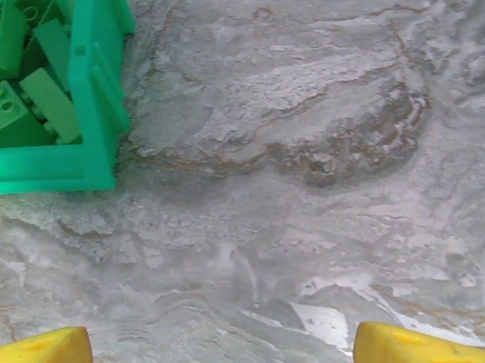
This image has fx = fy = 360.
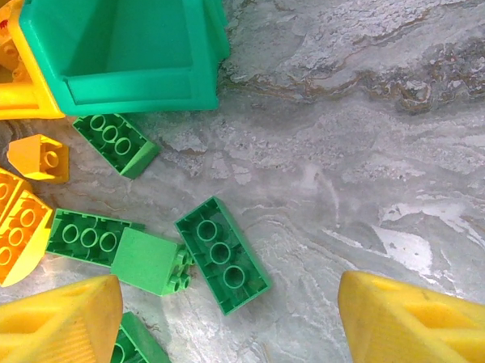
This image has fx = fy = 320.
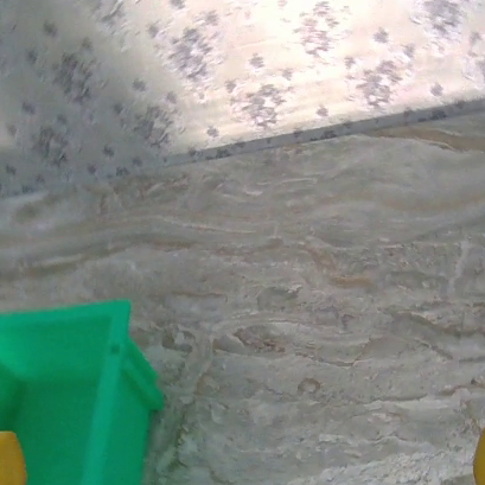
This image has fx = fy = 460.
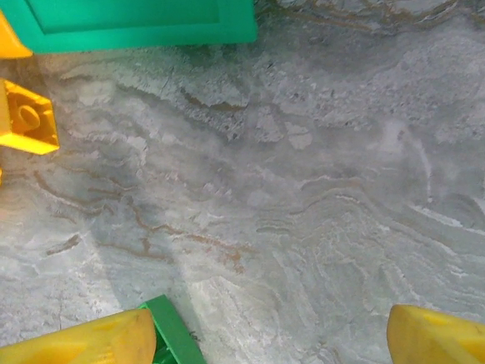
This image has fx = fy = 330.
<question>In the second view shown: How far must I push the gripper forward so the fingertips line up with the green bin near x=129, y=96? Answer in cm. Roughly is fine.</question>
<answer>Roughly 15 centimeters ahead of the tips.</answer>
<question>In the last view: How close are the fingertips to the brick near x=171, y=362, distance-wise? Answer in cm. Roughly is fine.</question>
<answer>The fingertips are 9 centimeters from the brick near x=171, y=362.</answer>
